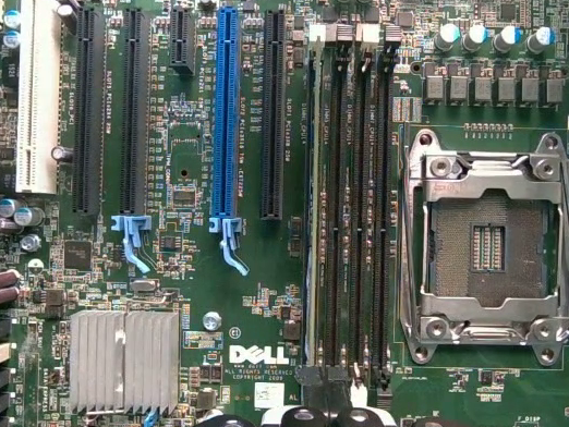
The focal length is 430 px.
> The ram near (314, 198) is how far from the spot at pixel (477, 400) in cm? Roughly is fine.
Estimated: 12 centimeters.
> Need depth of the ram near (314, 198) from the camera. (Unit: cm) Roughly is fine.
Roughly 19 centimeters.
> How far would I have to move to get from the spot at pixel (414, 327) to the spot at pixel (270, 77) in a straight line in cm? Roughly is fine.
Straight line: 12 centimeters.
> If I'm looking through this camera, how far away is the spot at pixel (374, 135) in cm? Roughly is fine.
Looks like 19 centimeters.
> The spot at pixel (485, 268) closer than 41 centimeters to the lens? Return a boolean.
True
